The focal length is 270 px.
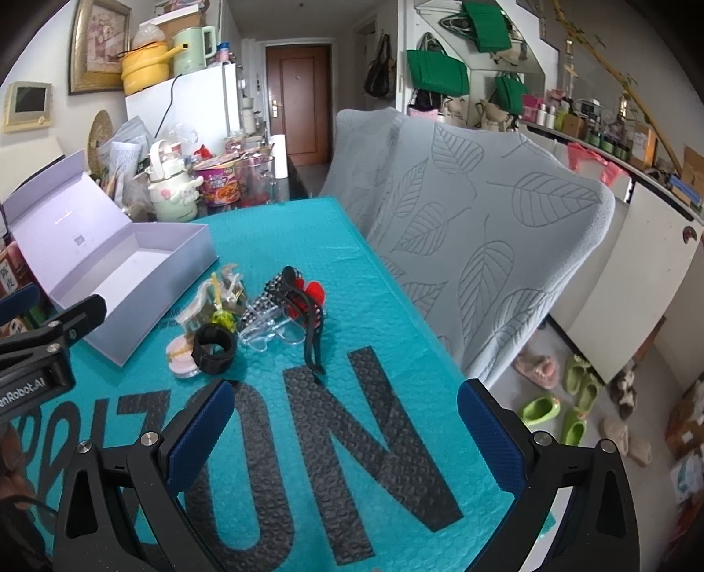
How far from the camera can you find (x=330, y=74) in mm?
2820

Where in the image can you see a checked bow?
[263,298]

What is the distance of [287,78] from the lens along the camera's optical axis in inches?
108.79

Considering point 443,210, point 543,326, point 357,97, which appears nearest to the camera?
point 443,210

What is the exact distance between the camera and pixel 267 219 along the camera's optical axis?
1.464 ft

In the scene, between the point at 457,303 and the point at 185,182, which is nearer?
the point at 457,303

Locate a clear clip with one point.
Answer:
(273, 330)

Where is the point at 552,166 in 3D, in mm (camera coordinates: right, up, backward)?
(293, 189, -265)

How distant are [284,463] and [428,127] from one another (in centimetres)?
56.5

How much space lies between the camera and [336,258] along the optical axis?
360 millimetres

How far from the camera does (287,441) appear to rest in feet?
0.598

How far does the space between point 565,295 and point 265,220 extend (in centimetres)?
145.4

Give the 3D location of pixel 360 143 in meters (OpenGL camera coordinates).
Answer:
(0.047, 0.519, -0.793)

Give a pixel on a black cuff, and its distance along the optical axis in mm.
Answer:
[214,343], 234 mm

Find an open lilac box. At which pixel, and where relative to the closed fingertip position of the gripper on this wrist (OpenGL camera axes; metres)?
(128, 273), offset (-0.371, 0.083, -0.222)

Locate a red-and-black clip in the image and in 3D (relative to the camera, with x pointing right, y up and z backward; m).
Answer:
(308, 304), at (-0.033, -0.004, -0.237)

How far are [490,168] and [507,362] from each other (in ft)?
0.990

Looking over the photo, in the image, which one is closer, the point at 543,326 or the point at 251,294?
the point at 251,294

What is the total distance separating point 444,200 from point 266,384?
0.394m

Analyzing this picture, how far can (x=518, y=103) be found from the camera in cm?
139.6

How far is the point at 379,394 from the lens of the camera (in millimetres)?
212

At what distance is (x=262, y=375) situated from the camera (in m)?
0.230

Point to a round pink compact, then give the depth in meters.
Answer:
[180, 357], 0.222 meters
